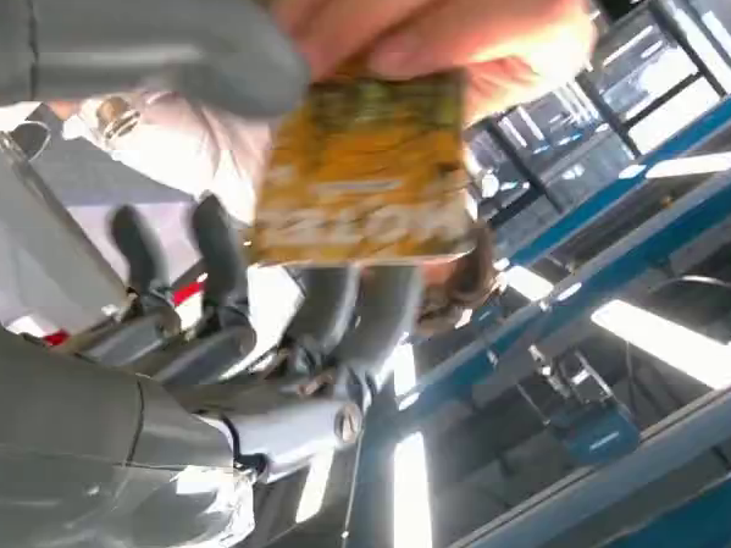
### What's the range from the camera to pixel (x=342, y=493)? I need it in feet.
Roughly 11.9 feet from the viewpoint.

### Distance from pixel (x=314, y=508) to pixel (x=537, y=380)? I need it in feet.
It comes to 6.7 feet.

### distance from camera to pixel (x=647, y=335)? I need it in feet.
10.1 feet from the camera.

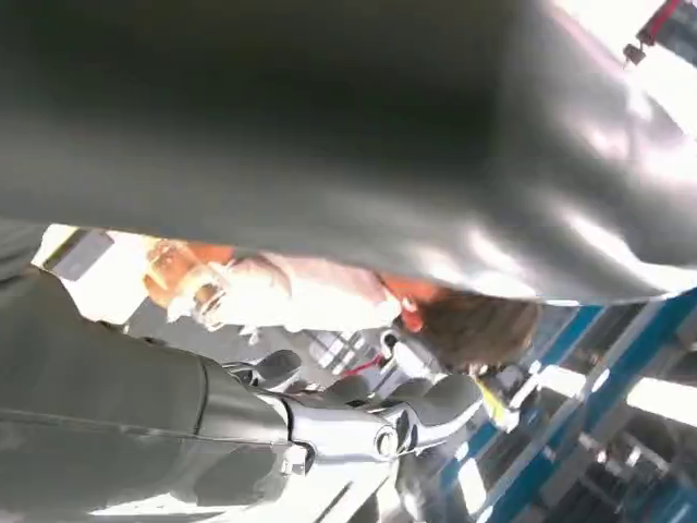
### What's the range from the camera to pixel (x=656, y=328)? I need it in feet.
Roughly 11.7 feet from the viewpoint.

### Distance from pixel (x=683, y=52) to pixel (x=294, y=290)? I need it in feet.
It comes to 17.0 feet.

### distance from camera to pixel (x=253, y=306)? I need it in feet.
2.3 feet from the camera.

